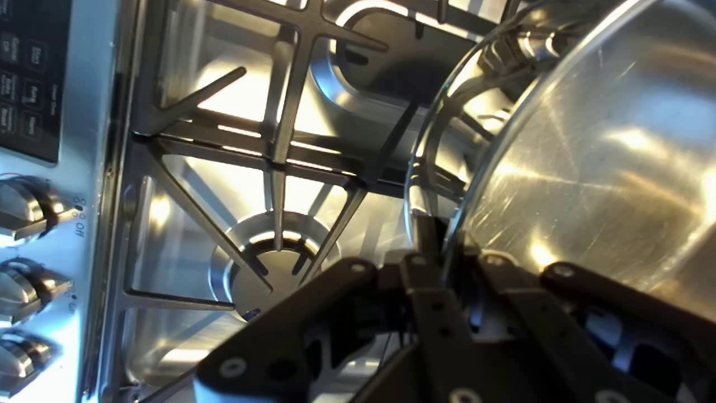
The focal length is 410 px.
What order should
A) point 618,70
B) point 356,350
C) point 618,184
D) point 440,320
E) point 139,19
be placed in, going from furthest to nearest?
1. point 139,19
2. point 618,184
3. point 618,70
4. point 356,350
5. point 440,320

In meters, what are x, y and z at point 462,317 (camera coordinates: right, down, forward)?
(0.023, 0.026, 0.094)

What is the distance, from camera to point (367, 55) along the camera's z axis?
0.327 meters

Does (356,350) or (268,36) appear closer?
(356,350)

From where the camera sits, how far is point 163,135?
311 mm

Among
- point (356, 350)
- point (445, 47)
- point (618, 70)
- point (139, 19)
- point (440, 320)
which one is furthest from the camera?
point (445, 47)

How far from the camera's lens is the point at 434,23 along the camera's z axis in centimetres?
33.2

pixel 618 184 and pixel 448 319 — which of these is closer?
pixel 448 319

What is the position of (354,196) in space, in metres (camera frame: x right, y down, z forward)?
(-0.006, -0.005, 0.353)

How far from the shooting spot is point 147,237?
0.362 m

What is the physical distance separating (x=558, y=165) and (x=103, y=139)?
0.973 ft

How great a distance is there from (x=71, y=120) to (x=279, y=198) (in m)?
0.158

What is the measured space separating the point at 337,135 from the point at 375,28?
0.293 ft

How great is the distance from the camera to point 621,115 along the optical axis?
0.171 m

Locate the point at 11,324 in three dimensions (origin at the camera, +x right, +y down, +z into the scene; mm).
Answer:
(-264, 92, 311)

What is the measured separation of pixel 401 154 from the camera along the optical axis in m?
0.352

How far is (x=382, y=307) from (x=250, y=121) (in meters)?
0.250

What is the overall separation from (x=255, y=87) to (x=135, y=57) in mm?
84

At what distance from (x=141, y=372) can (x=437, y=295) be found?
40.6 centimetres

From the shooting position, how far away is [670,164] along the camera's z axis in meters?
0.186

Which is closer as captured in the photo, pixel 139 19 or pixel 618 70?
pixel 618 70

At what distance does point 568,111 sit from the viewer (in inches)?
6.41

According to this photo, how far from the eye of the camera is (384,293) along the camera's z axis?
120mm
